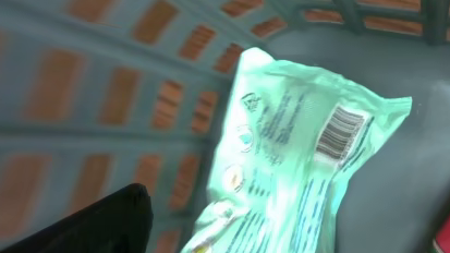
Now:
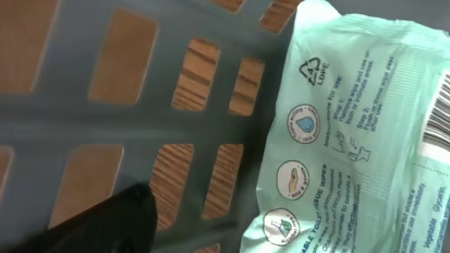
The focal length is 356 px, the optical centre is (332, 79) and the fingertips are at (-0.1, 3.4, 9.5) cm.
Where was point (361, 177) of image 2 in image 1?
[276, 175]
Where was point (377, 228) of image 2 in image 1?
[285, 209]
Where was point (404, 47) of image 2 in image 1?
[313, 86]
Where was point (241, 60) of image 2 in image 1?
[199, 94]
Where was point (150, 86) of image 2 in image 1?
[135, 115]
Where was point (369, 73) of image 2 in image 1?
[288, 104]
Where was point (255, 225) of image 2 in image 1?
[206, 212]
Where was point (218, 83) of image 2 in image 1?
[182, 112]
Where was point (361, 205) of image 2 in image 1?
[277, 195]
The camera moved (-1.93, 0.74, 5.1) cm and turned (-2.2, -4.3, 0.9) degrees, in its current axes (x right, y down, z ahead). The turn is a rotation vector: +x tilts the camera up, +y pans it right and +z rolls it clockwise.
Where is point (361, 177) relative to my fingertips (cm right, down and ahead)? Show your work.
In image 1: (276, 175)
Lens distortion: small
Corrected for the turn = (276, 175) rotated by (2.2, 4.3, -0.9) degrees = (305, 160)
Shift in x = 305 - 361 = -56 px
Pixels from centre = 305 - 332 = -27 px
Depth = (focal length · move right - pixels from centre · move ahead) / shift = (356 · (-1.93) - (-27) · 5.1) / (-56) = (-687.08 - (-137.7)) / (-56) = -549.38 / (-56) = 9.8 cm
Right of the camera = (x - centre x) · depth / focal length = (361 - 332) · 9.8 / 356 = 0.8 cm
Down from the camera = (y - centre y) · depth / focal length = (177 - 79) · 9.8 / 356 = 2.7 cm
Offset = (right, down, depth) - fingertips = (0.8, 2.7, 9.8) - (-0.1, 3.4, 9.5) = (0.9, -0.7, 0.3) cm
Between the fingers? maybe
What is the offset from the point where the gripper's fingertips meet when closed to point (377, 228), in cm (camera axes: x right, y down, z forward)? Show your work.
In image 1: (285, 209)
Lens distortion: small
Corrected for the turn = (285, 209) rotated by (2.2, 4.3, -0.9) degrees = (314, 193)
Shift in x = 314 - 377 = -63 px
Pixels from centre = 314 - 332 = -18 px
Depth = (focal length · move right - pixels from centre · move ahead) / shift = (356 · (-1.93) - (-18) · 5.1) / (-63) = (-687.08 - (-91.8)) / (-63) = -595.28 / (-63) = 9.4 cm
Right of the camera = (x - centre x) · depth / focal length = (377 - 332) · 9.4 / 356 = 1.2 cm
Down from the camera = (y - centre y) · depth / focal length = (228 - 79) · 9.4 / 356 = 3.9 cm
Offset = (right, down, depth) - fingertips = (1.2, 3.9, 9.4) - (-0.1, 3.4, 9.5) = (1.3, 0.5, -0.1) cm
Between the fingers? yes
